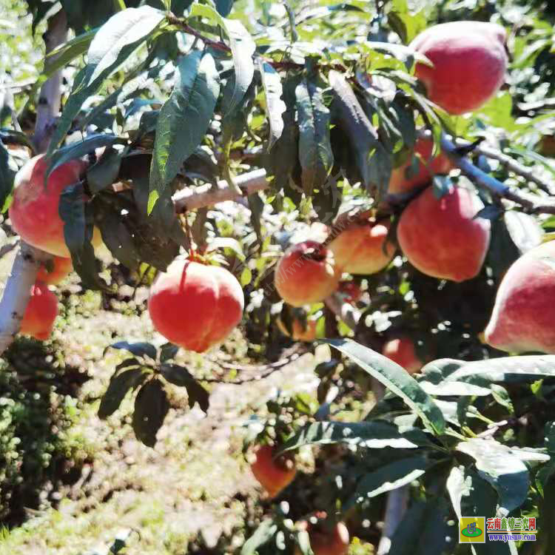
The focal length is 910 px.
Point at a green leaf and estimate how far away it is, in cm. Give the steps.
Pixel: (183, 120)
Opposite edges: (149, 212), (208, 53)
Size in pixels = √((208 - 149)² + (212 - 53)²) = 170 px
Physical size ≈ 11.0 cm
Distance = focal length × physical size / size in pixels = 910 × 11.0 / 170 = 58.9 cm
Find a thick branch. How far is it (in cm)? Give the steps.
Pixel: (50, 85)
Opposite edges: (41, 152), (61, 9)
Size in pixels = √((61 - 41)² + (152 - 9)²) = 144 px
Physical size ≈ 14.3 cm
Distance = focal length × physical size / size in pixels = 910 × 14.3 / 144 = 90.4 cm
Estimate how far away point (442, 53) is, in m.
0.95
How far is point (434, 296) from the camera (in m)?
1.20
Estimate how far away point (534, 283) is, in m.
0.77
